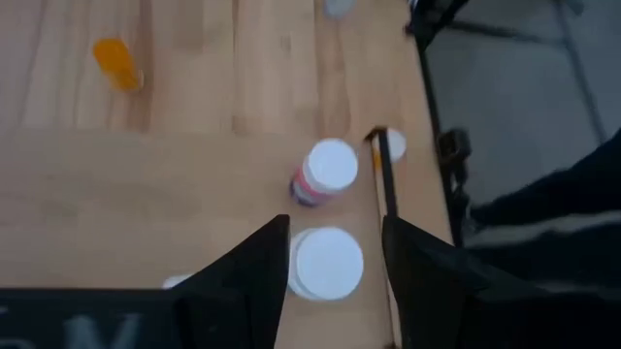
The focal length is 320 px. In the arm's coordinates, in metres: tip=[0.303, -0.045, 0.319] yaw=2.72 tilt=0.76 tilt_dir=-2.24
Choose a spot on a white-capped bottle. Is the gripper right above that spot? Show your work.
White-capped bottle: at (328, 262)
Spot straight below the gripper: (295, 262)
Gap right in the picture ≈ 0.022 m
Gap up in the picture ≈ 0.001 m
Picture right, in the arm's axes = (cos(yaw), sin(yaw)) = (cos(2.72), sin(2.72)) = (-0.912, 0.409)
Picture up, in the arm's axes = (-sin(yaw), cos(yaw)) = (-0.409, -0.912)
Move = gap right × picture right + gap up × picture up = 0.022 × (-0.912, 0.409) + 0.001 × (-0.409, -0.912) = (-0.020, 0.008) m
Target = tip + move = (0.303, -0.045) + (-0.020, 0.008) = (0.283, -0.037) m
Length of the move = √((-0.020)² + 0.008²) = 0.022 m
Lined up (within 0.02 m)? 0.022 ≥ 0.02, so no
